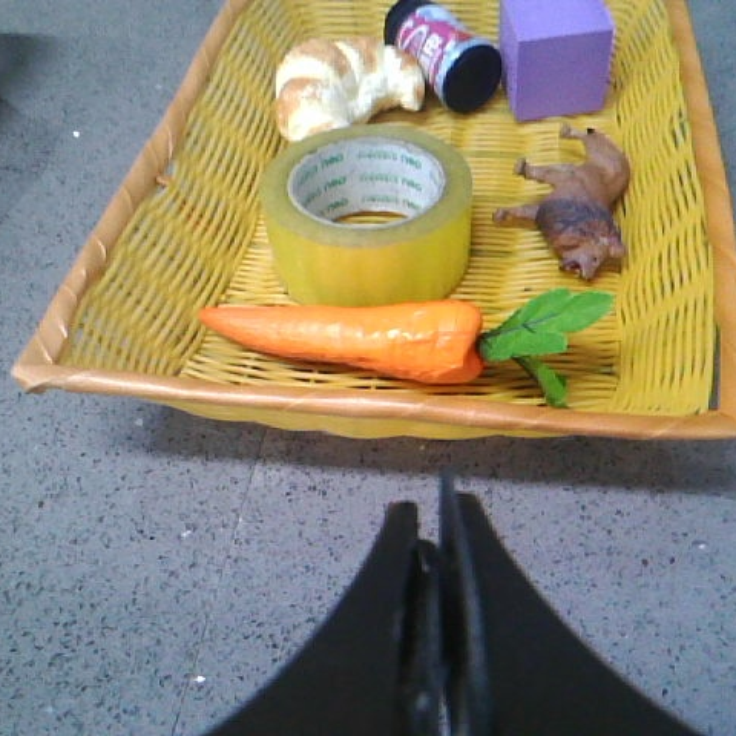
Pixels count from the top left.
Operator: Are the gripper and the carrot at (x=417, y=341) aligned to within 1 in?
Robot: no
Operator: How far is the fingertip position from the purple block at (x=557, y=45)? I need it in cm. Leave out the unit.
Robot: 41
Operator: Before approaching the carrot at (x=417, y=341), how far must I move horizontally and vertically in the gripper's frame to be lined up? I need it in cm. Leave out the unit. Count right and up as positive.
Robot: (-1, -4)
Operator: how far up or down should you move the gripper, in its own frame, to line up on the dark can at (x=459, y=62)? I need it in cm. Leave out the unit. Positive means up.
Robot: 7
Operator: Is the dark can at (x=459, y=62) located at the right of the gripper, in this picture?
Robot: yes
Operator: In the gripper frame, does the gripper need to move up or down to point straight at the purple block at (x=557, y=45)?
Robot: up
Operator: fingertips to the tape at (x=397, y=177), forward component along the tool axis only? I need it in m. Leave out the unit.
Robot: 0.34
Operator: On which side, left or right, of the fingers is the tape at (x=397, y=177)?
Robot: left
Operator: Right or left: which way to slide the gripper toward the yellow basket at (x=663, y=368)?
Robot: right
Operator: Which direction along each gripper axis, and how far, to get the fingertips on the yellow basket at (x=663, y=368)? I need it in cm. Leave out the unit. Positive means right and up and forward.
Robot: (10, -5, 21)
